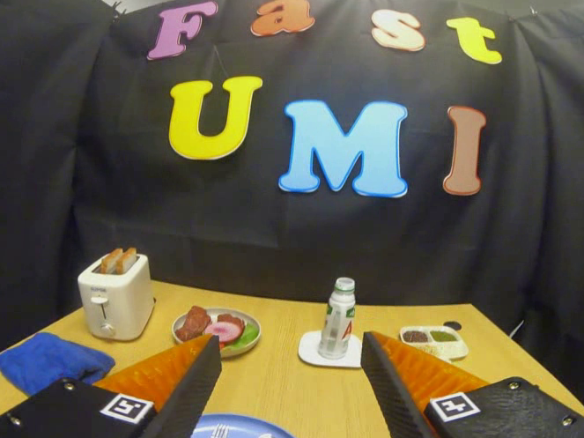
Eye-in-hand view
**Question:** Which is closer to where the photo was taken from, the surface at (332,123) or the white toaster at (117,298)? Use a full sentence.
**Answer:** Of the surface at (332,123) and the white toaster at (117,298), the lower depth value goes to the white toaster at (117,298).

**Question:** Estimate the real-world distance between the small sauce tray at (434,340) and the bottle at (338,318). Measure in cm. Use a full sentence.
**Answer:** From the small sauce tray at (434,340) to the bottle at (338,318) it is 26.2 centimetres.

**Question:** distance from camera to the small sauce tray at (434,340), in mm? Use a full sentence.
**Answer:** The z-distance from the camera to the small sauce tray at (434,340) is 517 millimetres.

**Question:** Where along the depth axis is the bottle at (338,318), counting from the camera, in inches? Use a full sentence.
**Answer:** The depth of the bottle at (338,318) is 18.6 inches.

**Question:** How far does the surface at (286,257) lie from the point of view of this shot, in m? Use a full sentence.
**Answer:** The estimated depth of the surface at (286,257) from the camera is 0.731 metres.

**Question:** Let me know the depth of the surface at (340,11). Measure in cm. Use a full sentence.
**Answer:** From where the picture was taken, the surface at (340,11) is about 59.5 centimetres away.

